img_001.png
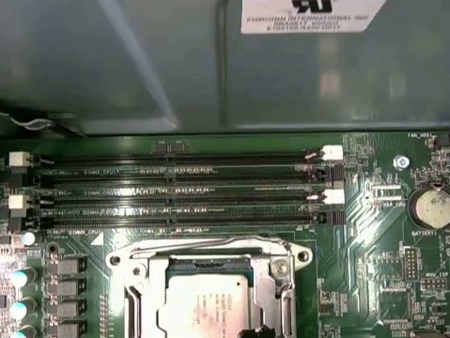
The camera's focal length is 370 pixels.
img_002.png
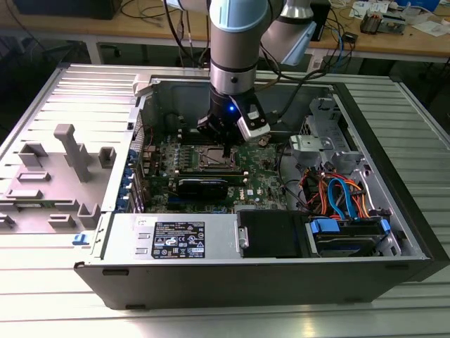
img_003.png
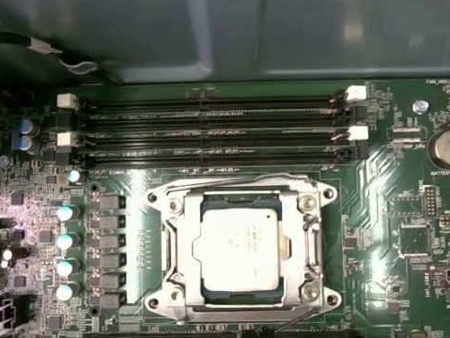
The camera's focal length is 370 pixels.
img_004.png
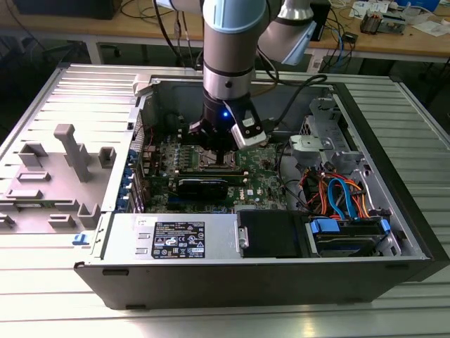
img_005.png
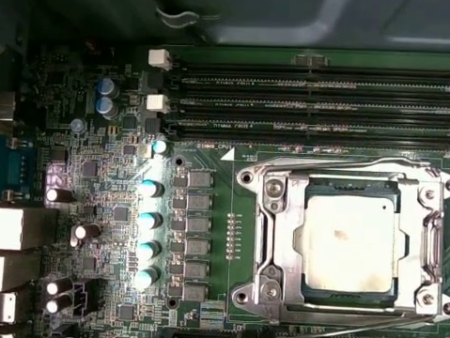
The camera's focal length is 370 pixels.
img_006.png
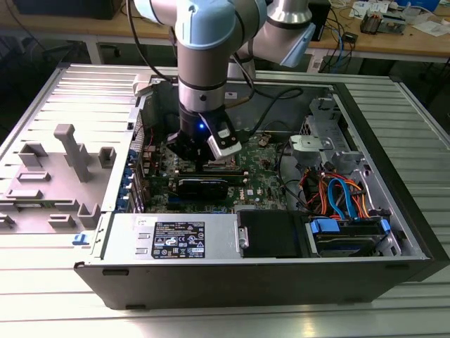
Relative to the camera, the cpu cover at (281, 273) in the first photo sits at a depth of 17.8cm.
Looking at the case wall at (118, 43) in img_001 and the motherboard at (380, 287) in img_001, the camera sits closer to the case wall.
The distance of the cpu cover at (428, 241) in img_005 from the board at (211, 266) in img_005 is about 9.8cm.
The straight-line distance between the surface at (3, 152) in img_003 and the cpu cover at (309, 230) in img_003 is 17.2cm.
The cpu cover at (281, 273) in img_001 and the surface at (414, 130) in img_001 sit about 10.0cm from each other.
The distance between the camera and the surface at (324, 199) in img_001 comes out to 17.8cm.
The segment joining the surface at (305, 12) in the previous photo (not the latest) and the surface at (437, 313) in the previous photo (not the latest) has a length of 14.3cm.
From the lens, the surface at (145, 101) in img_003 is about 20.3cm away.
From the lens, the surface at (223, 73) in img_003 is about 20.0cm away.
